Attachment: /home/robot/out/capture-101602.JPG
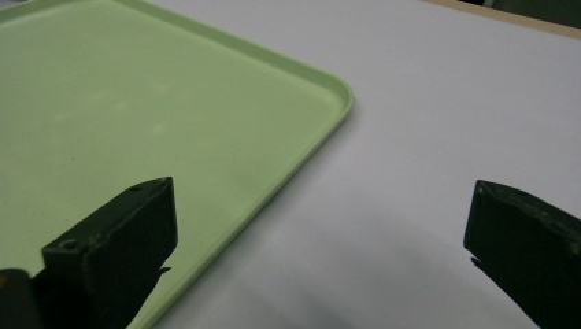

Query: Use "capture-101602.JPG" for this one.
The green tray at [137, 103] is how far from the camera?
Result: 23.4 centimeters
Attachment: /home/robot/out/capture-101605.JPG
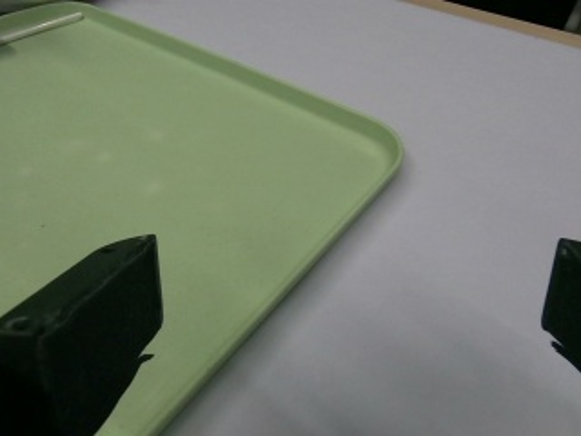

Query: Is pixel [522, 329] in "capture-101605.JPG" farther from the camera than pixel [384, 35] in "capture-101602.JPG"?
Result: No
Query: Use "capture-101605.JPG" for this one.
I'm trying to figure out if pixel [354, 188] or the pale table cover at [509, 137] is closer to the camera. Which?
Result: Pixel [354, 188]
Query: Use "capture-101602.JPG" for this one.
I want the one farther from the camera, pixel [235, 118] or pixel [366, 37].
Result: Pixel [366, 37]
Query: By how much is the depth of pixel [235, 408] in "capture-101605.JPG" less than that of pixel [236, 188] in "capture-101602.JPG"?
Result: 3.3 centimeters
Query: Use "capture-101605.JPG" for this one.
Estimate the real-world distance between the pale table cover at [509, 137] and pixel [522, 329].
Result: 14.7 centimeters
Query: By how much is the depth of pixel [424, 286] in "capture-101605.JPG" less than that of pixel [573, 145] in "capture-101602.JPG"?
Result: 3.3 centimeters
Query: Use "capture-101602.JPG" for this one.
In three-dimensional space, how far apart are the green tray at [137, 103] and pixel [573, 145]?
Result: 33.0 centimeters
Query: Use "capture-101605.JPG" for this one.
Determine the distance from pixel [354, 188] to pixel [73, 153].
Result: 17.3 centimeters
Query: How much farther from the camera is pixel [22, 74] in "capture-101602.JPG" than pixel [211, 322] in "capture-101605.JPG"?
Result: 8.8 centimeters
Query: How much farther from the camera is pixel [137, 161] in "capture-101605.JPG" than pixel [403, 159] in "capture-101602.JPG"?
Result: 3.7 centimeters
